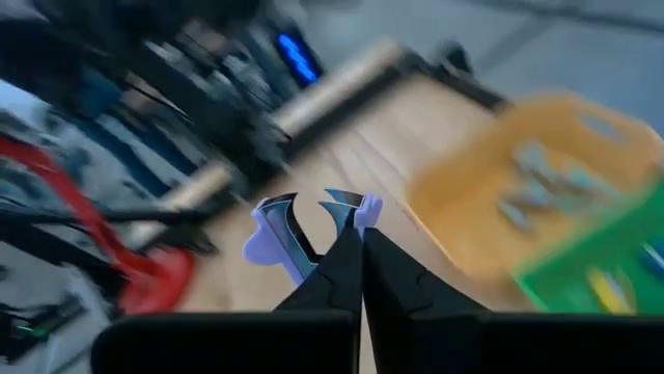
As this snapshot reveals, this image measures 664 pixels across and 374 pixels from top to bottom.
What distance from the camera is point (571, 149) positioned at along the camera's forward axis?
369 mm

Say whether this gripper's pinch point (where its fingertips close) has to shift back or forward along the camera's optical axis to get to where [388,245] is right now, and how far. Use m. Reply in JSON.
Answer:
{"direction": "back", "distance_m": 0.020}

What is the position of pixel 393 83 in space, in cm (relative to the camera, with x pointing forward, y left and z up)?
(64.6, -12.2, 19.4)

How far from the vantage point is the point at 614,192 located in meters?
0.334

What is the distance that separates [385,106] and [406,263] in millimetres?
574

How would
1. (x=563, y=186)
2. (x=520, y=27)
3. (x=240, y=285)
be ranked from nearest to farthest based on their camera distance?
(x=563, y=186) → (x=240, y=285) → (x=520, y=27)

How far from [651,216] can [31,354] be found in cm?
101.2

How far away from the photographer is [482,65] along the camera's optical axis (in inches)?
72.82

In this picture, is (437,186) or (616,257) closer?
(616,257)

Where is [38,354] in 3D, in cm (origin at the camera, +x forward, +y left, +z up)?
(66.3, 57.8, -33.7)

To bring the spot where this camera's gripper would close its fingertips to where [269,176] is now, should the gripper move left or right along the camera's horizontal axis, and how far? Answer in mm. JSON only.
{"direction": "left", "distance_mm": 128}

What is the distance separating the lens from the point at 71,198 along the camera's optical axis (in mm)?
545

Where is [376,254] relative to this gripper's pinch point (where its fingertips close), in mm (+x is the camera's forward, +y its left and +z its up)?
(-24, -1, 1)

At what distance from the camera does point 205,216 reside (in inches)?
25.87

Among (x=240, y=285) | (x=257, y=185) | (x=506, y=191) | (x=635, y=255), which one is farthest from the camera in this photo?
(x=257, y=185)

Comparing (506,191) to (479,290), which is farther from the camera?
(506,191)

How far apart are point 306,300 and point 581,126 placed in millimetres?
398

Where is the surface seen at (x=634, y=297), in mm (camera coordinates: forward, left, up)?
(278, -253, -94)

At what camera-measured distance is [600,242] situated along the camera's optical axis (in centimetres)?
29.7

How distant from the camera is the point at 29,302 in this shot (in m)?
0.765

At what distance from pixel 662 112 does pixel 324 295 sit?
169.9cm

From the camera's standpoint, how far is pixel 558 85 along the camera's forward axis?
1.520m

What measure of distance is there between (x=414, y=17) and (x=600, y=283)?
269.5cm

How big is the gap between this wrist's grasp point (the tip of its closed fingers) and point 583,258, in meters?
0.295

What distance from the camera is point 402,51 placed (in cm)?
67.9

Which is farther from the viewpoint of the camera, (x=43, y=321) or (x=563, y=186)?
(x=43, y=321)

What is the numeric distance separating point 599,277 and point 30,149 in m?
0.750
